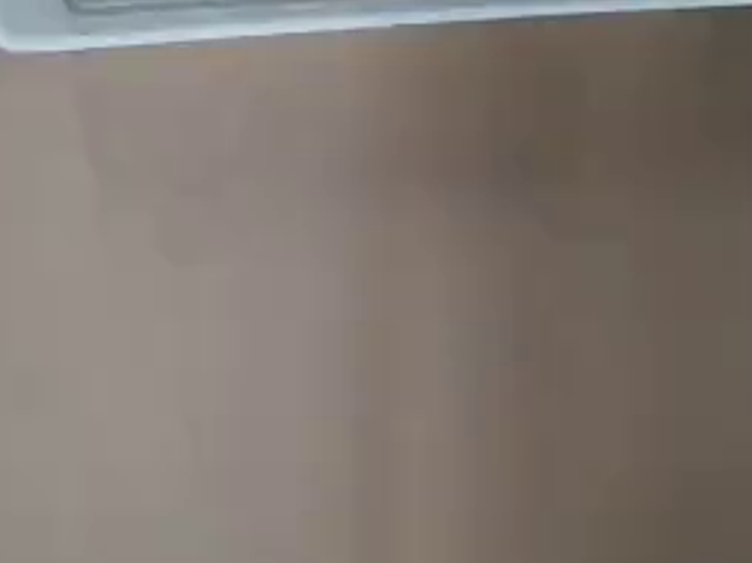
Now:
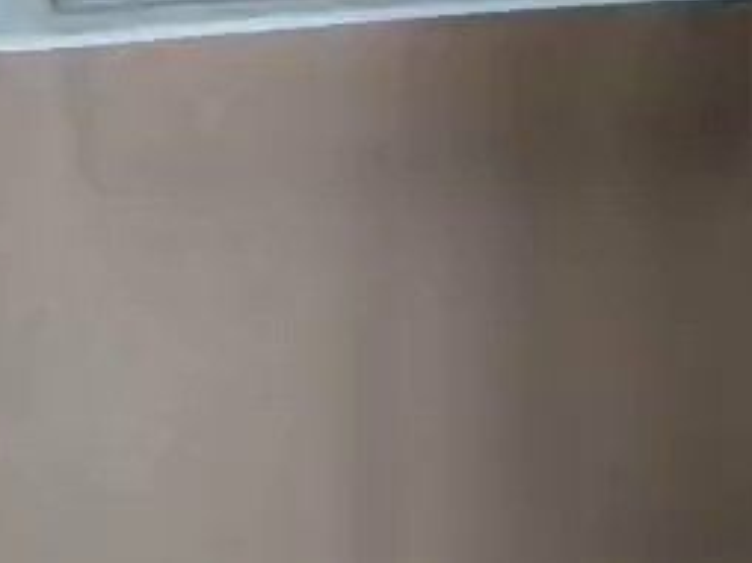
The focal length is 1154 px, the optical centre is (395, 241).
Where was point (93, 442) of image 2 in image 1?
[102, 442]
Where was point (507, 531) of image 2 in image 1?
[514, 535]
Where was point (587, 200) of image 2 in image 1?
[598, 205]
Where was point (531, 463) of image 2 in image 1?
[539, 467]
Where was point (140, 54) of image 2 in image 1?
[155, 56]
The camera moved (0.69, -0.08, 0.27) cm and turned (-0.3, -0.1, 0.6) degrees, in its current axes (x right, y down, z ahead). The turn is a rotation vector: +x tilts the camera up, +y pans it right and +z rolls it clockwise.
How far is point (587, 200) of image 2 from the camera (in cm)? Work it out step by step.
In image 1: (598, 205)
Lens distortion: small
With the camera's turn undone = (598, 205) rotated by (0.3, 0.1, -0.6) degrees = (600, 197)
Parallax in x = 600 - 587 = 13 px
Pixels from centre = 600 - 395 = 205 px
Depth = (focal length · move right - pixels from centre · move ahead) / parallax = (1154 · 0.69 - 205 · 0.27) / 13 = (796.26 - 55.35) / 13 = 740.91 / 13 = 57.0 cm
